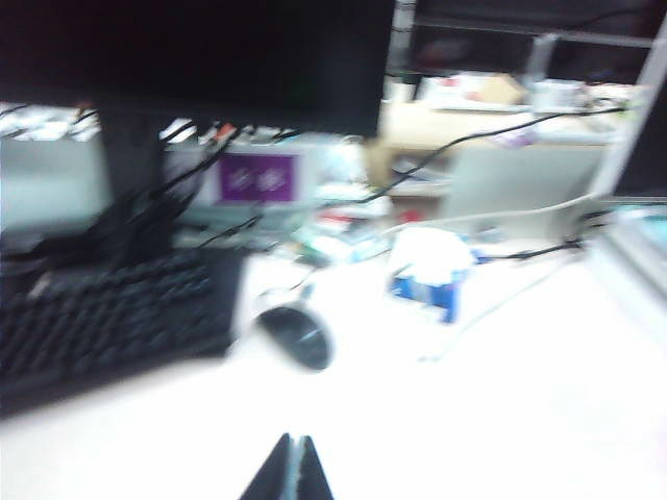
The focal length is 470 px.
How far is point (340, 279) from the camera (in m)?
0.665
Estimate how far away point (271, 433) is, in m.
0.466
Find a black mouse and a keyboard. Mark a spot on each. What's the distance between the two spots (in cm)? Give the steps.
Black mouse: at (302, 335), depth ≈ 52.9 cm
Keyboard: at (102, 325), depth ≈ 49.5 cm
Offset in the image plane ≈ 20.6 cm
Depth offset = 52.9 − 49.5 = 3.4 cm
Distance = √(offset in the image plane² + depth offset²) = √(20.6² + 3.4²) = 20.9 cm
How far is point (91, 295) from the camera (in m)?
0.518
